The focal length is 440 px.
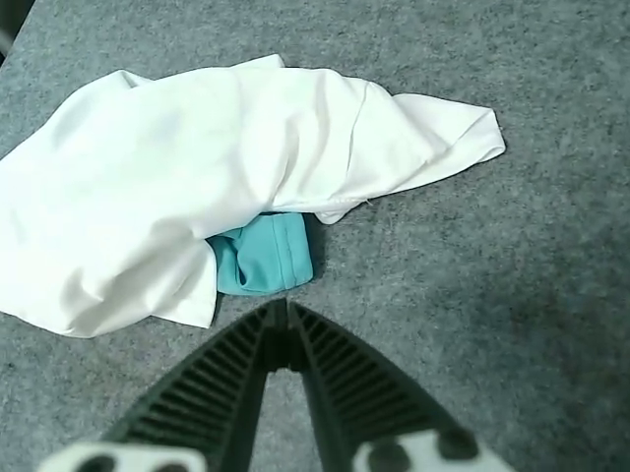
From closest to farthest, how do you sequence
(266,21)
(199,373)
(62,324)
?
1. (199,373)
2. (62,324)
3. (266,21)

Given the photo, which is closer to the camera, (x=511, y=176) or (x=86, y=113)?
(x=511, y=176)

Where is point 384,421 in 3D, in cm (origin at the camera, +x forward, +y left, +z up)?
(8.5, -1.4, -3.5)

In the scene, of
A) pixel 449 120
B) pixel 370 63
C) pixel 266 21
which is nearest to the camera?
pixel 449 120

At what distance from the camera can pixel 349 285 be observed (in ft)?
0.832

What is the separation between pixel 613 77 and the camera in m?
0.251

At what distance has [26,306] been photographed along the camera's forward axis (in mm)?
234

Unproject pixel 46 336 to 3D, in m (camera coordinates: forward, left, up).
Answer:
(0.297, 0.178, -0.066)

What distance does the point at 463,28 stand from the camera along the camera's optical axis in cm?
28.6

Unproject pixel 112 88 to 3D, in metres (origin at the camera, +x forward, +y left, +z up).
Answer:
(0.282, 0.127, 0.094)

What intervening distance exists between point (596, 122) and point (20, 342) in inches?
15.10

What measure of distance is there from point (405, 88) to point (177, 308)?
0.198 metres

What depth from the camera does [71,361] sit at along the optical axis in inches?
11.29

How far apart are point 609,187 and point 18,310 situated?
318mm

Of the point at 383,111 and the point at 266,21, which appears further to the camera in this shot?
the point at 266,21

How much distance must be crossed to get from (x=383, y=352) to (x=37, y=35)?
1.333 feet

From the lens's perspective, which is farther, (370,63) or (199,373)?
(370,63)

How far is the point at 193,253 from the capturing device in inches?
9.89

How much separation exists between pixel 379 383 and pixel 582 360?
0.166 m

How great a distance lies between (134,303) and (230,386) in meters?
0.181

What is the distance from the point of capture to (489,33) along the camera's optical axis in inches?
11.00

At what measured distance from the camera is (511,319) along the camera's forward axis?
226 millimetres

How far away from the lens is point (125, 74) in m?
0.299
